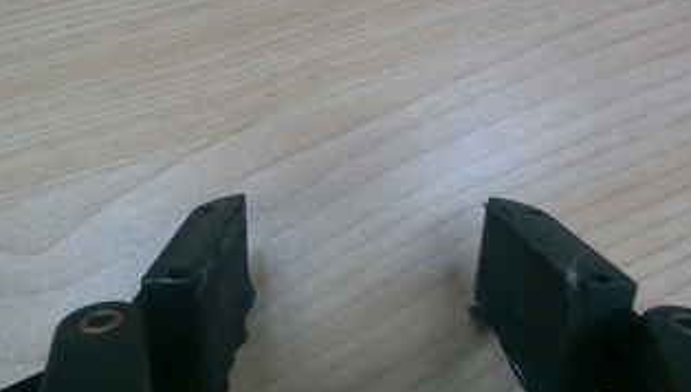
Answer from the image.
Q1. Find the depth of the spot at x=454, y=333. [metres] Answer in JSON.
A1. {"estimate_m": 0.103}

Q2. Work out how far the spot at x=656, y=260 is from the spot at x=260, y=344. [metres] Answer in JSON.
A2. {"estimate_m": 0.093}

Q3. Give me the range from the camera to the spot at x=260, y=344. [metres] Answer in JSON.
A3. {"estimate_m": 0.099}

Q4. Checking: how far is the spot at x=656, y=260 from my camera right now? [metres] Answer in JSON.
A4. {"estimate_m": 0.113}

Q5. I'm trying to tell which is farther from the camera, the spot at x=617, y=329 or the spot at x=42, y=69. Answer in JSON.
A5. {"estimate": "spot at x=42, y=69"}

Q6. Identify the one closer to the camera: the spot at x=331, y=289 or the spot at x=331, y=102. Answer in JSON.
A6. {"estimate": "spot at x=331, y=289"}

